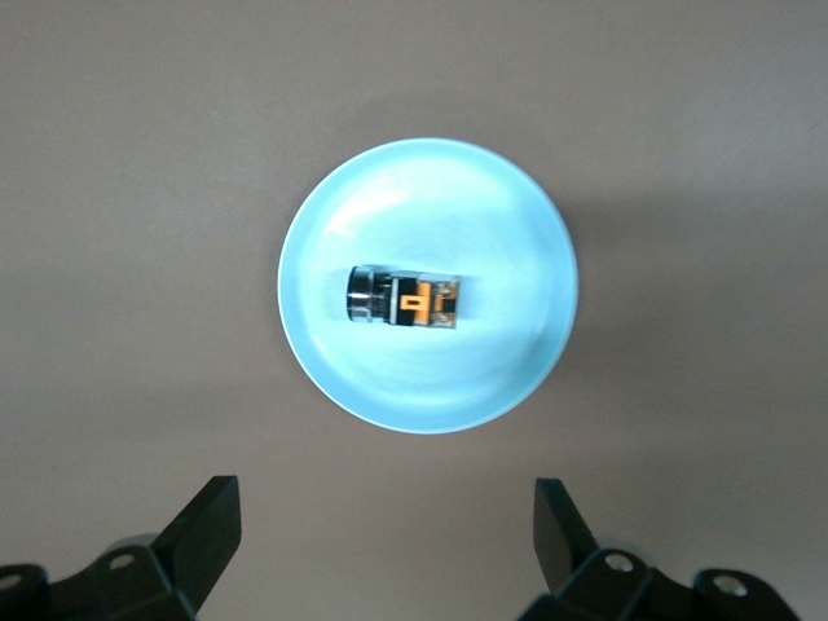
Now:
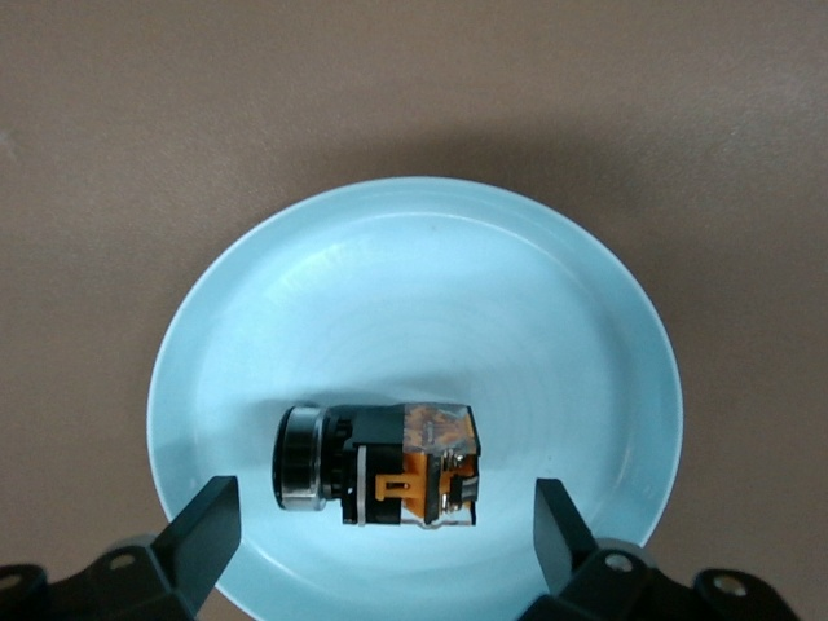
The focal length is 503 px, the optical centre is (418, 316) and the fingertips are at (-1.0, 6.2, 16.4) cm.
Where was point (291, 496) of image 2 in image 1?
[356, 310]
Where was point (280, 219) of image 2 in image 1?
[357, 159]
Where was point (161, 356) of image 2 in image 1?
[288, 236]
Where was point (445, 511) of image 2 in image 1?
[438, 319]
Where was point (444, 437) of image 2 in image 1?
[440, 280]
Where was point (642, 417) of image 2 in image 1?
[556, 285]
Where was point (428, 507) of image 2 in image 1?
[429, 316]
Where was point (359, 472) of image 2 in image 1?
[392, 292]
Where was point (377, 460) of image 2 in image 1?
[403, 287]
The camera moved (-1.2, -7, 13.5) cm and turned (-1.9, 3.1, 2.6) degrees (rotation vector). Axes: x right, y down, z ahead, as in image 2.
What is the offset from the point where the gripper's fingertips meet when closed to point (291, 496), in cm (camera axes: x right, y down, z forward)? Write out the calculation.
Same point in image 1: (356, 310)
Lens distortion: small
Corrected for the turn = (356, 310) rotated by (1.9, -3.1, -2.6) degrees = (328, 297)
Disparity in y = 297 − 496 = -199 px
Pixels from centre = 297 − 316 = -19 px
Depth = (focal length × move down − pixels from centre × move ahead) ÷ disparity = (503 × (-7) − (-19) × 13.5) ÷ (-199) = (-3521 − (-256.5)) ÷ (-199) = -3264.5 ÷ (-199) = 16.4 cm
Right of the camera = (x − centre x) × depth ÷ focal length = (291 − 418) × 16.4 ÷ 503 = -4.1 cm
Down from the camera = (y − centre y) × depth ÷ focal length = (496 − 316) × 16.4 ÷ 503 = 5.9 cm
From the fingertips = (right, down, depth) − fingertips = (-4.1, 5.9, 16.4) − (-1.0, 6.2, 16.4) = (-3.1, -0.3, 0.0) cm
Between the fingers? maybe
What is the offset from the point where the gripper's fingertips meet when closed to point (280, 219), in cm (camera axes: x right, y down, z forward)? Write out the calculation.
Same point in image 1: (357, 159)
Lens distortion: small
Corrected for the turn = (357, 159) rotated by (1.9, -3.1, -2.6) degrees = (321, 143)
Disparity in y = 143 − 219 = -76 px
Pixels from centre = 143 − 316 = -173 px
Depth = (focal length × move down − pixels from centre × move ahead) ÷ disparity = (503 × (-7) − (-173) × 13.5) ÷ (-76) = (-3521 − (-2335.5)) ÷ (-76) = -1185.5 ÷ (-76) = 15.6 cm
Right of the camera = (x − centre x) × depth ÷ focal length = (280 − 418) × 15.6 ÷ 503 = -4.3 cm
Down from the camera = (y − centre y) × depth ÷ focal length = (219 − 316) × 15.6 ÷ 503 = -3.0 cm
From the fingertips = (right, down, depth) − fingertips = (-4.3, -3.0, 15.6) − (-1.0, 6.2, 16.4) = (-3.3, -9.2, -0.8) cm
Between the fingers? no
